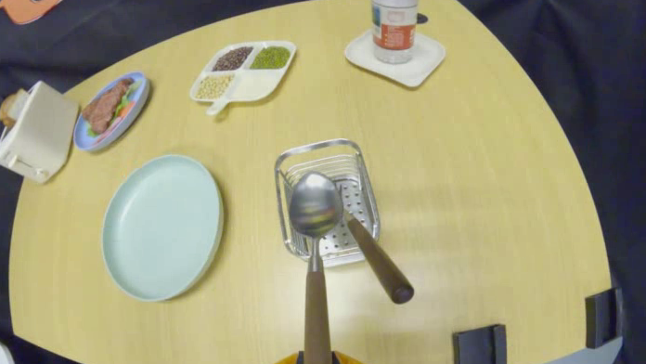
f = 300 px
how far apart the point at x=100, y=97 and the point at x=246, y=344
Give it in cm. 61.2 cm
Out of the point at x=237, y=299 and the point at x=100, y=97, which one is the farther away? The point at x=100, y=97
How distant is the point at x=510, y=160 from the point at x=237, y=299? Give it in cm. 36.8 cm
